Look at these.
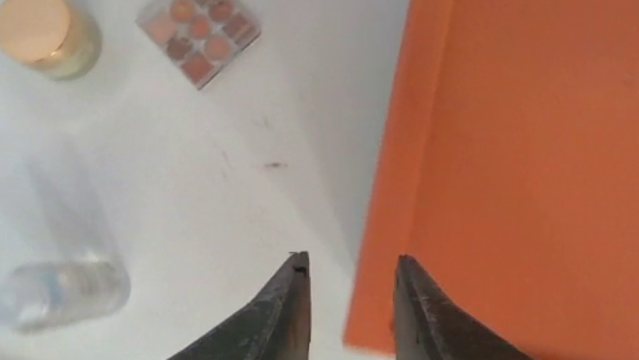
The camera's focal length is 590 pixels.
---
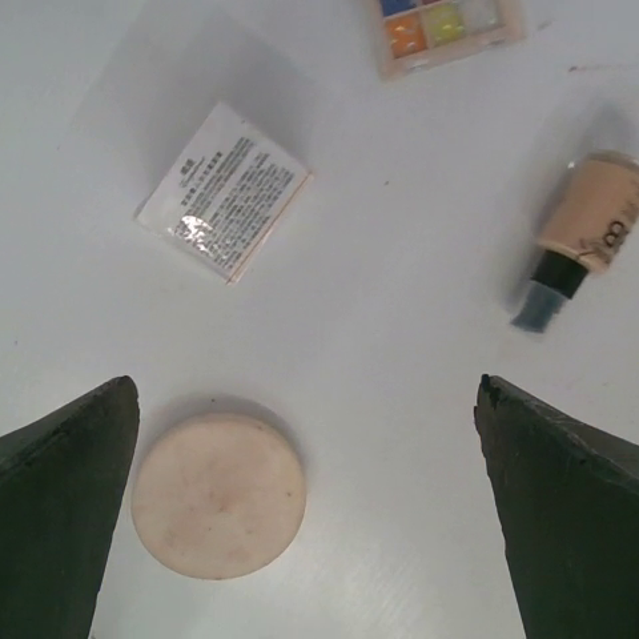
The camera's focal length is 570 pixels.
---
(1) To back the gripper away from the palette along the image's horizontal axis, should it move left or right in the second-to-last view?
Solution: Right.
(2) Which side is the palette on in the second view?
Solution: Right.
